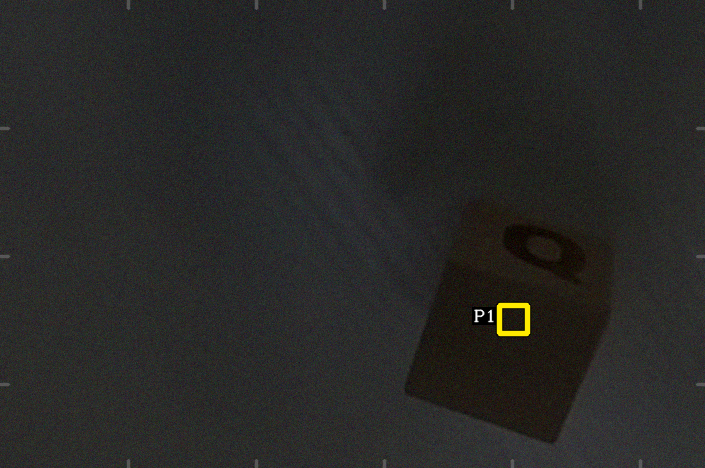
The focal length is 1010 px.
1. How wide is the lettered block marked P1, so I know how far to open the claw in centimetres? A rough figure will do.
3cm
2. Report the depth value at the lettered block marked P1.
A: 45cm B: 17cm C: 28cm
B
